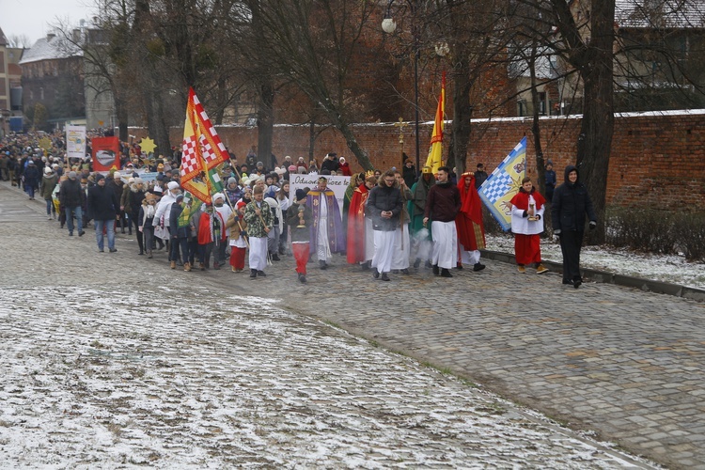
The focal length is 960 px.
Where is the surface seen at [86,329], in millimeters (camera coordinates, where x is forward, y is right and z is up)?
(10445, -2904, -1033)

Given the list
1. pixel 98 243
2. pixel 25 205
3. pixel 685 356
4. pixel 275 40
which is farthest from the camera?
pixel 25 205

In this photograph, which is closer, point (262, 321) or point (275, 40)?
point (262, 321)

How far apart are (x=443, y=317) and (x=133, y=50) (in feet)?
93.3

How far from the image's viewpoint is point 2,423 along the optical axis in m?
6.57

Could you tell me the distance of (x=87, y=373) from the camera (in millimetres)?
8234

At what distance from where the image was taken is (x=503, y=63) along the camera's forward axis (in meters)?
19.0

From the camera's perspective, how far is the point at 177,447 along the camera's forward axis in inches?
246

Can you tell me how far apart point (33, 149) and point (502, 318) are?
4519 cm

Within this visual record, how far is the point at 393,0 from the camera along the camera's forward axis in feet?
70.6

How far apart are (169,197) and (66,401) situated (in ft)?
40.1

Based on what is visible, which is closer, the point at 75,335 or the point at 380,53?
the point at 75,335

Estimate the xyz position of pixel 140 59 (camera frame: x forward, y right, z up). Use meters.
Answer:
(37.03, -8.22, 6.80)

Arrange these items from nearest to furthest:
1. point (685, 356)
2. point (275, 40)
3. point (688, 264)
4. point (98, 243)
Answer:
1. point (685, 356)
2. point (688, 264)
3. point (98, 243)
4. point (275, 40)

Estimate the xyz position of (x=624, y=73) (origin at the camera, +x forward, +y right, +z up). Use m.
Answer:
(19.94, 5.68, 3.37)

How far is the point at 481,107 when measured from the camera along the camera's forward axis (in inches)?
1454

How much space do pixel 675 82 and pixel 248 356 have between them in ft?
41.0

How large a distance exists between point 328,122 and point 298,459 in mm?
31725

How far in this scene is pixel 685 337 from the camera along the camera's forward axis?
10.4 metres

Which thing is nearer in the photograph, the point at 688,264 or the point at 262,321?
the point at 262,321

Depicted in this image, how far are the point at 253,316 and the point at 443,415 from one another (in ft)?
17.1

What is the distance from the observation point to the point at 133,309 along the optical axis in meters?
12.2

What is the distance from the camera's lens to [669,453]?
265 inches
